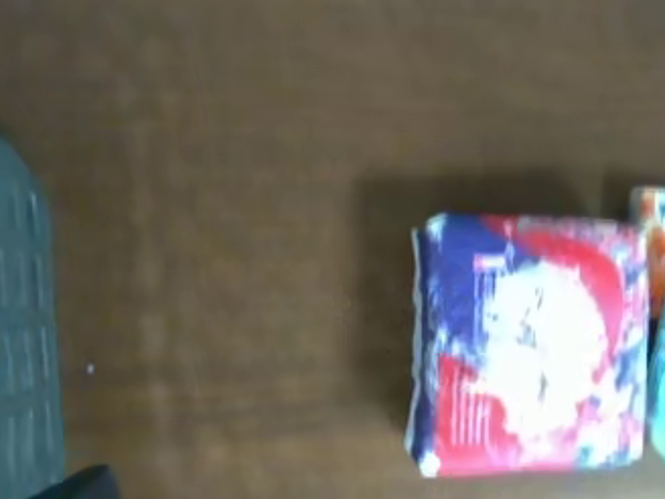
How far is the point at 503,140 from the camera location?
394mm

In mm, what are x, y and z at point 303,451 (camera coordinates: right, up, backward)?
(-15, -117, -386)

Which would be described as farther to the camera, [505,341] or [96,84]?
[96,84]

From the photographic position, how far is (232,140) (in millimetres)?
402

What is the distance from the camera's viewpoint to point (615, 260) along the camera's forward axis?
329mm

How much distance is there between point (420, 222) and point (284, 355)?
111 mm

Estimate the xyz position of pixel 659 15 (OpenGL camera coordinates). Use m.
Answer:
(0.209, 0.151, -0.395)

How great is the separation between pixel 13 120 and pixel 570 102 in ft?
1.07

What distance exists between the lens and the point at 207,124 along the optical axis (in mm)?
404

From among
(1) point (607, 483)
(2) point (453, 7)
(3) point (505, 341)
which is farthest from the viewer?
(2) point (453, 7)

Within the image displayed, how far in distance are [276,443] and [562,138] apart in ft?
0.82

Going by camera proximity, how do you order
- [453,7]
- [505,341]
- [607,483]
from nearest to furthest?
[505,341] < [607,483] < [453,7]

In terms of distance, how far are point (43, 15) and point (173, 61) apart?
7.6cm

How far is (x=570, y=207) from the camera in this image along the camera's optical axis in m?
0.39

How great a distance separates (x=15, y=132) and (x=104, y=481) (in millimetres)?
354

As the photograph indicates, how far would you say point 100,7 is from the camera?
1.354 feet

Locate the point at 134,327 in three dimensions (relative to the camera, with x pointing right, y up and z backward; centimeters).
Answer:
(-10.9, -4.5, -39.7)

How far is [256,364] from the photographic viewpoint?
392mm

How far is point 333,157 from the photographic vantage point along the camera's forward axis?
0.40m

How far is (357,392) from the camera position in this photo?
38.7 centimetres

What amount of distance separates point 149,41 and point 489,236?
0.753 feet

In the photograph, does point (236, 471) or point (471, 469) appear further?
point (236, 471)

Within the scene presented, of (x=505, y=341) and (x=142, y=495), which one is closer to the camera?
(x=505, y=341)
